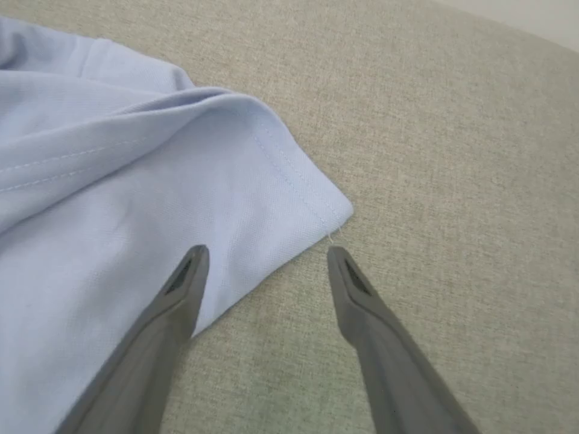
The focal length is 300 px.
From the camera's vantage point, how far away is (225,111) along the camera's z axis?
0.472ft

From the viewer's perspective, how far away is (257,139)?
15.0 cm

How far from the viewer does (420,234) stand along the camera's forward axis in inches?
6.38

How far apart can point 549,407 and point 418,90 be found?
0.192 metres

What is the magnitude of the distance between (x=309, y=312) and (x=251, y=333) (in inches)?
1.10

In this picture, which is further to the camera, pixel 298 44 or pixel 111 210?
pixel 298 44

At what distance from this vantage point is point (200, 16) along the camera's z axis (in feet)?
0.635

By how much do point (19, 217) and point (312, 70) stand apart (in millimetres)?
173

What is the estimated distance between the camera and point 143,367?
0.061 m

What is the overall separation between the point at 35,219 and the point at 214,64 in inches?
5.07

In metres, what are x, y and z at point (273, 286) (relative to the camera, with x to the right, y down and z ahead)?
(-0.008, 0.032, 0.138)

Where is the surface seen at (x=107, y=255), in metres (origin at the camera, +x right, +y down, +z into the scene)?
(-0.070, 0.015, 0.109)

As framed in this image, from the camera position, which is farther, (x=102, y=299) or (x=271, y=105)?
(x=271, y=105)

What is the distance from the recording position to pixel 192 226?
13.3 centimetres

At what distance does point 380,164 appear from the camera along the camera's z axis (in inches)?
6.79

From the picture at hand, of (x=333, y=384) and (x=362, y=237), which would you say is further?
(x=362, y=237)

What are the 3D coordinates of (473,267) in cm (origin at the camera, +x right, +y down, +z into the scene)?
(9.6, 2.7, 16.2)

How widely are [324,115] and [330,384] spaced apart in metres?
0.141

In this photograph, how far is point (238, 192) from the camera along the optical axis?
0.468 feet

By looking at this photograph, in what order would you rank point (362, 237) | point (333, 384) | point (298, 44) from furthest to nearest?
1. point (298, 44)
2. point (362, 237)
3. point (333, 384)

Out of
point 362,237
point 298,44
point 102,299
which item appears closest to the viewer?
point 102,299

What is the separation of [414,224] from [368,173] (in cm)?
3.7

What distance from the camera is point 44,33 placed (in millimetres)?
144
